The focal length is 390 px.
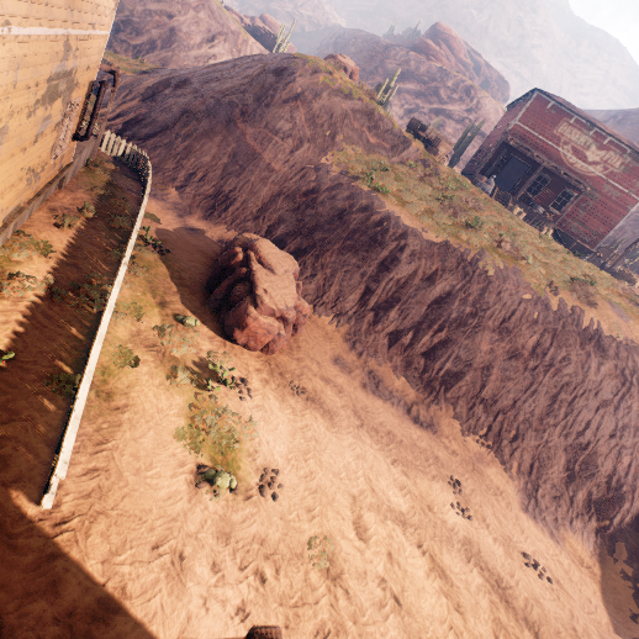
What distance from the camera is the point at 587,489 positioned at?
1401 centimetres

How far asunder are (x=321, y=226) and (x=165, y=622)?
1408 cm

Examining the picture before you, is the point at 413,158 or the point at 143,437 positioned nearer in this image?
the point at 143,437

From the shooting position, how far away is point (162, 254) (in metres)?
12.7

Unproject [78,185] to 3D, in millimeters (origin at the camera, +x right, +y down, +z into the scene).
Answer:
(-8516, -4728, 13172)

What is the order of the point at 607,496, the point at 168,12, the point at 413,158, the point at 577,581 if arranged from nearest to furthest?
the point at 577,581, the point at 607,496, the point at 413,158, the point at 168,12

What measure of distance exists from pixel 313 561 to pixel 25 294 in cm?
805

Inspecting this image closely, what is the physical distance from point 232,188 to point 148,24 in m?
31.0

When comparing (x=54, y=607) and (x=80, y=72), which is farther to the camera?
(x=80, y=72)

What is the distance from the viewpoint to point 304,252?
1639cm

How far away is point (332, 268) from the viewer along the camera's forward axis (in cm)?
1604

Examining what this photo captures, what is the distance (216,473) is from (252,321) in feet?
13.9

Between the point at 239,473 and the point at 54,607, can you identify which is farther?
the point at 239,473

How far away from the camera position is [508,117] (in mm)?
30296

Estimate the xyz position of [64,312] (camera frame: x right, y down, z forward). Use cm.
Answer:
(-568, -16, 843)

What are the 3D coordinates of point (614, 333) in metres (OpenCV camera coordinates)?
(11.54, 0.51, 16.35)

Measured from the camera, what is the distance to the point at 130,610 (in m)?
5.22

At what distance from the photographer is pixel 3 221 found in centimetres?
793

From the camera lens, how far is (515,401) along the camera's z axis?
582 inches

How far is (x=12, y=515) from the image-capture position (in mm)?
5249

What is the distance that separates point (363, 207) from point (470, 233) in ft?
16.0

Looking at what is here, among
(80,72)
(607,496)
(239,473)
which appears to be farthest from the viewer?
(607,496)

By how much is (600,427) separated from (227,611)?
14207 mm
